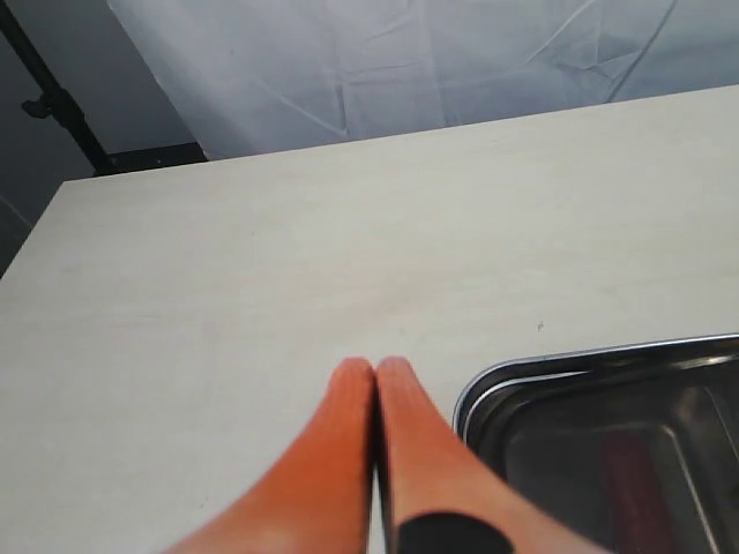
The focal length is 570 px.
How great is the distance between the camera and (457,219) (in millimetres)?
485

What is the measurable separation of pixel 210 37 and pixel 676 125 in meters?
0.451

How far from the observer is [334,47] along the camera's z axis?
0.582 m

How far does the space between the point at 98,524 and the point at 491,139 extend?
446mm

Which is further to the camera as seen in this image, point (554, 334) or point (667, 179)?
point (667, 179)

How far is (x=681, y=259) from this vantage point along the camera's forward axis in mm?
408

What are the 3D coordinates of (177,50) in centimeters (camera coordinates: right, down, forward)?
(-20.0, -21.0, 59.9)

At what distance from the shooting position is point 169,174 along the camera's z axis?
631 millimetres

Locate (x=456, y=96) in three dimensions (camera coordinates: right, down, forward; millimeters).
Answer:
(95, -167, 612)

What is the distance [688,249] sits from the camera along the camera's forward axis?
412 millimetres

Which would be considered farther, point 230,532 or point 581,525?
point 581,525

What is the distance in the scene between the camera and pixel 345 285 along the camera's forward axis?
0.462m

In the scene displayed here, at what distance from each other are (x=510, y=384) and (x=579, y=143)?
0.951ft

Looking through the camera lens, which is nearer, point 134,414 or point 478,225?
point 134,414

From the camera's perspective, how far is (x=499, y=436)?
1.094 feet

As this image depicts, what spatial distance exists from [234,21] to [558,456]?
485mm

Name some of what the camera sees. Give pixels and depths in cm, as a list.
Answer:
- sausage (629, 491): 30.4 cm
- box (543, 362): 30.3 cm

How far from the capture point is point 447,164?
1.764 feet
